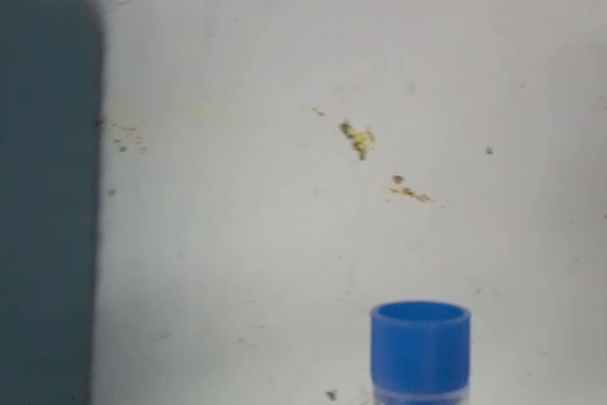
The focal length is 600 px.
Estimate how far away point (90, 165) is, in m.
0.257
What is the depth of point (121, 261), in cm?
25.2
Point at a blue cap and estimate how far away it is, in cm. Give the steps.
Pixel: (421, 333)
Opposite edges: (371, 347), (469, 347)
Apparent size = 469 - 371 = 98 px
Actual size ≈ 1.4 cm
Distance = focal length × actual size / apparent size = 600 × 1.4 / 98 = 8.6 cm
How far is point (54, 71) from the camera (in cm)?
24.4
